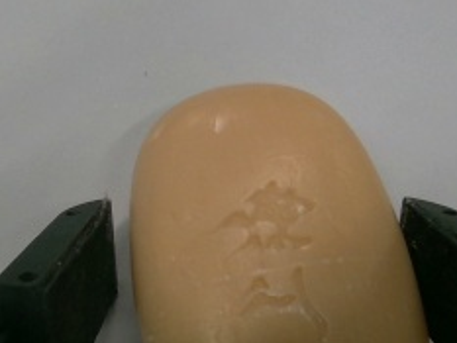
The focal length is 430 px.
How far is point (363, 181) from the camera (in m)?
0.088
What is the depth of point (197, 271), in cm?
8.0
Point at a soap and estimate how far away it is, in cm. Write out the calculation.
Position in the image: (277, 296)
Opposite edges: (132, 260), (408, 260)
Span in pixels = 408 - 132 = 276 px
Physical span: about 5.2 cm
Depth = focal length * physical span / span in pixels = 430 * 5.2 / 276 = 8.1 cm
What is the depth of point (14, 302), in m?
0.063
